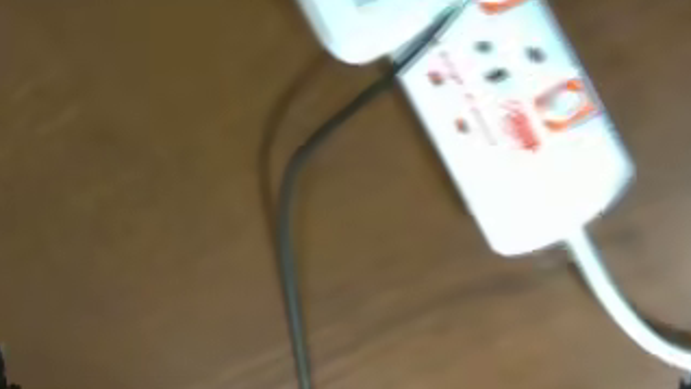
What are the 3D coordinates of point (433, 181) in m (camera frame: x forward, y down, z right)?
(0.325, -0.006, 0.041)

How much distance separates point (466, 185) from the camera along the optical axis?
298 mm

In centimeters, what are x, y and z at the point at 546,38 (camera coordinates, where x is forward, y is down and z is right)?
(28.0, -6.3, 8.2)

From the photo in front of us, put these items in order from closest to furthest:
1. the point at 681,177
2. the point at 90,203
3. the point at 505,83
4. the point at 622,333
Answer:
1. the point at 505,83
2. the point at 681,177
3. the point at 622,333
4. the point at 90,203

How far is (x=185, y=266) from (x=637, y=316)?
214mm

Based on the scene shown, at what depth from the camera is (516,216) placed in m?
0.297

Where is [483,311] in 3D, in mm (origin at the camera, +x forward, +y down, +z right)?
(334, 54, 64)

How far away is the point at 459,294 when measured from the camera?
13.18 inches

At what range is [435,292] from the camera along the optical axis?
1.104 feet

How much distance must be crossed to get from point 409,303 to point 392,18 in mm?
143

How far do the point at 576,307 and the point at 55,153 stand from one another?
0.264 metres

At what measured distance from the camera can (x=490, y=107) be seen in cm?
28.8

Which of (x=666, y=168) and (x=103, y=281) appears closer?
(x=666, y=168)

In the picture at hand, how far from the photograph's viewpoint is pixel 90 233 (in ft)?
1.196

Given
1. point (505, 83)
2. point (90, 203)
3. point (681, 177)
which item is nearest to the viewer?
point (505, 83)

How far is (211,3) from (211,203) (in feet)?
0.317

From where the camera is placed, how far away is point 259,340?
1.177ft

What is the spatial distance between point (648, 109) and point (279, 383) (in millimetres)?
217

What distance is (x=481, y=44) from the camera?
0.923ft

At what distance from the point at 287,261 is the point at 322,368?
55mm

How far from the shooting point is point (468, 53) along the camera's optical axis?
0.932 ft

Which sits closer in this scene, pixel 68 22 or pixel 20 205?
pixel 68 22

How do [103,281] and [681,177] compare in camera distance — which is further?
[103,281]
